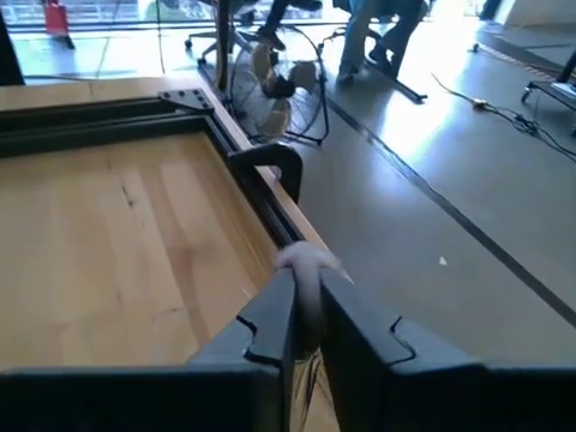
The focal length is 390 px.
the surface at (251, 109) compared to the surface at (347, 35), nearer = The surface at (251, 109).
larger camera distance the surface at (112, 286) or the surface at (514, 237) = The surface at (514, 237).
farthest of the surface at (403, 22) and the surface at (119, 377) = The surface at (403, 22).
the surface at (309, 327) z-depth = 0.09 m.
